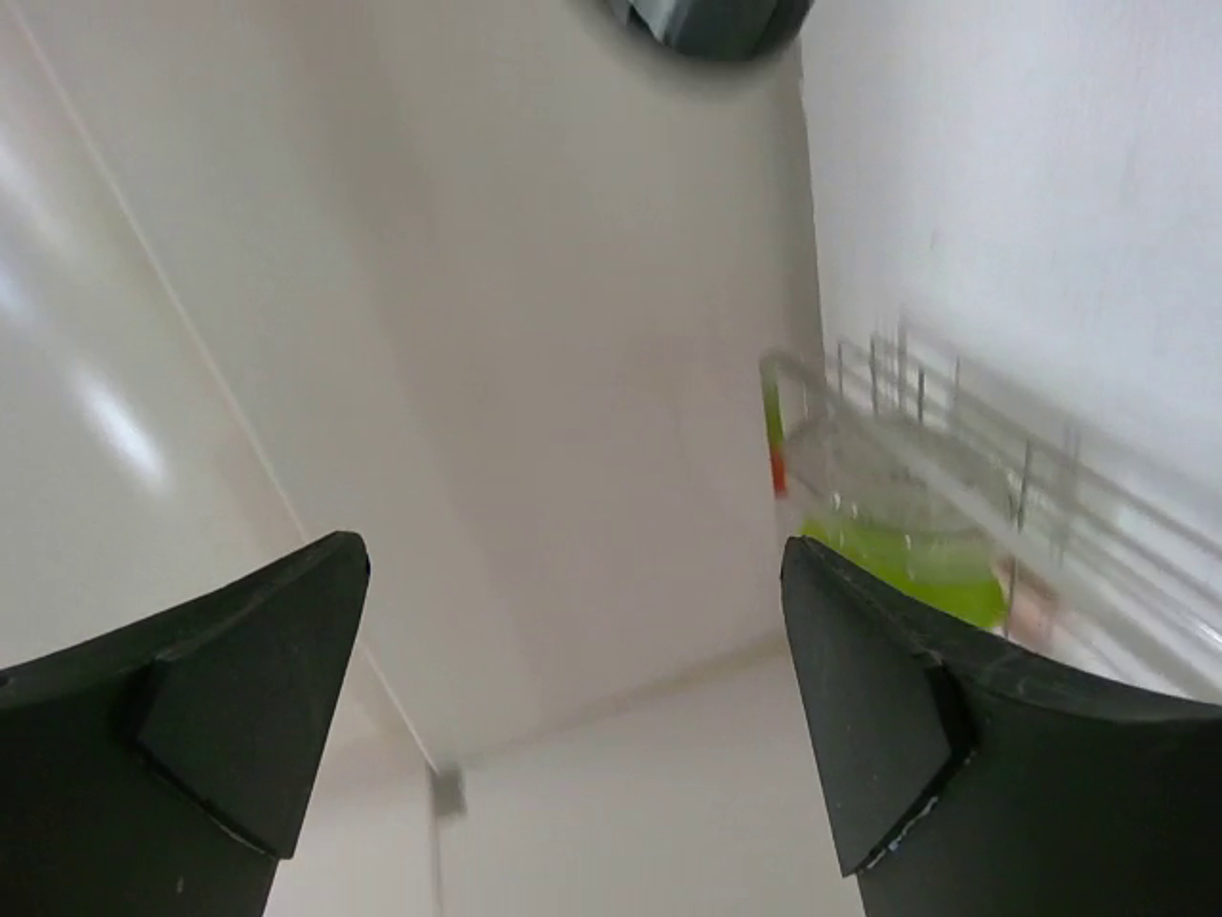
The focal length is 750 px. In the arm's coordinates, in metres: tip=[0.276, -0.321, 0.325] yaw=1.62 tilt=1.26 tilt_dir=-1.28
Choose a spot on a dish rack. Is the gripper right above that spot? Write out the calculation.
Dish rack: at (1096, 539)
Going straight down, the gripper lands: right of the picture
Error right in the picture ≈ -0.008 m
Error up in the picture ≈ -0.285 m
Picture right, in the arm's axes = (cos(yaw), sin(yaw)) = (cos(1.62), sin(1.62)) = (-0.049, 0.999)
Picture up, in the arm's axes = (-sin(yaw), cos(yaw)) = (-0.999, -0.049)
Move = error right × picture right + error up × picture up = -0.008 × (-0.049, 0.999) + (-0.285) × (-0.999, -0.049) = (0.285, 0.006) m
New position = tip + move = (0.276, -0.321) + (0.285, 0.006) = (0.561, -0.315) m
Length of the move = √(0.285² + 0.006²) = 0.285 m
Lined up (within 0.02 m)? 0.285 ≥ 0.02, so no
